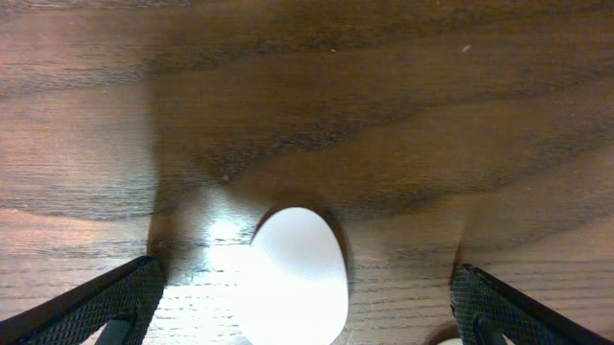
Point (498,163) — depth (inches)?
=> Around 3.4 inches
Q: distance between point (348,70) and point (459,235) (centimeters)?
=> Around 5.9 centimeters
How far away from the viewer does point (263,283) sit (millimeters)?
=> Around 94 millimeters
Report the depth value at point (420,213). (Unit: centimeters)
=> Around 9.1 centimeters
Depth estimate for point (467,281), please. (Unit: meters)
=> Around 0.087 meters
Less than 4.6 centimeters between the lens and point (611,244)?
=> No
